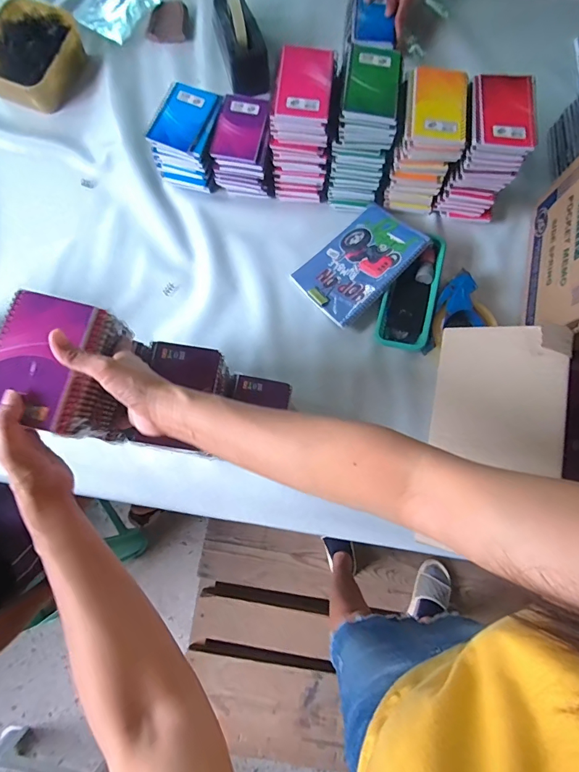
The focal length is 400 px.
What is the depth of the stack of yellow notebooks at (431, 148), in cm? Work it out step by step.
Edges: (443, 69), (416, 213)
Physical span ≈ 25.8 cm
Span in the image = √((443 − 416)² + (213 − 69)²) = 147 px
Distance from the camera = focal length × physical span ÷ span in the image = 400 × 25.8 ÷ 147 = 70.2 cm
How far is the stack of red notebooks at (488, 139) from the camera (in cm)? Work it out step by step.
Edges: (515, 75), (470, 220)
Physical span ≈ 26.7 cm
Span in the image = √((515 − 470)² + (220 − 75)²) = 152 px
Distance from the camera = focal length × physical span ÷ span in the image = 400 × 26.7 ÷ 152 = 70.3 cm
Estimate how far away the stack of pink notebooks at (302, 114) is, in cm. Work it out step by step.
Edges: (306, 47), (294, 201)
Physical span ≈ 27.5 cm
Span in the image = √((306 − 294)² + (201 − 47)²) = 154 px
Distance from the camera = focal length × physical span ÷ span in the image = 400 × 27.5 ÷ 154 = 71.4 cm
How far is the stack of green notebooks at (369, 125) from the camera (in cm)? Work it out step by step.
Edges: (376, 46), (352, 207)
Physical span ≈ 28.9 cm
Span in the image = √((376 − 352)² + (207 − 46)²) = 163 px
Distance from the camera = focal length × physical span ÷ span in the image = 400 × 28.9 ÷ 163 = 70.9 cm
